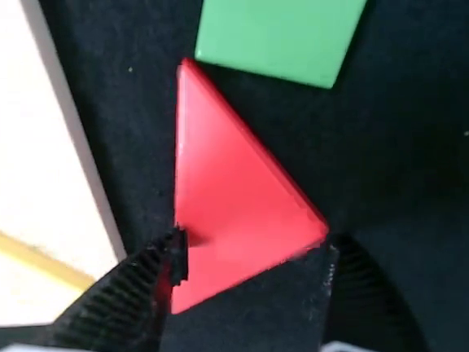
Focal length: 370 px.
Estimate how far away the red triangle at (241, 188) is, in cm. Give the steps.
Physical size ≈ 3.9 cm
Endpoints: (175, 186), (300, 190)
Apparent size = √((300 − 175)² + (190 − 186)²) = 125 px
Distance from the camera = focal length × physical size / apparent size = 370 × 3.9 / 125 = 11.5 cm
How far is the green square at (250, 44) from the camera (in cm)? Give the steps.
Physical size ≈ 3.6 cm
Endpoints: (196, 44), (349, 44)
Apparent size = 349 − 196 = 153 px
Distance from the camera = focal length × physical size / apparent size = 370 × 3.6 / 153 = 8.7 cm
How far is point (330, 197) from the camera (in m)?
0.122
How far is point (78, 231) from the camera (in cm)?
13.3
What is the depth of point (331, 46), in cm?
8.9
